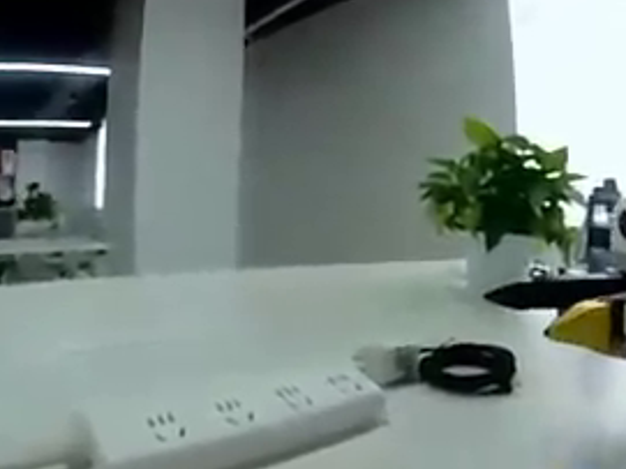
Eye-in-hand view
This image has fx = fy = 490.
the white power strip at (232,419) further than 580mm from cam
No.
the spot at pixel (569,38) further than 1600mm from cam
Yes.
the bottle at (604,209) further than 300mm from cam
Yes.
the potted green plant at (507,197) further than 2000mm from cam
No.
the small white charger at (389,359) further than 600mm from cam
No.
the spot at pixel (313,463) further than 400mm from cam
No.
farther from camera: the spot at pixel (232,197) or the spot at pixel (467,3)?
The spot at pixel (232,197).
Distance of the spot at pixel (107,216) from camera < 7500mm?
Yes.
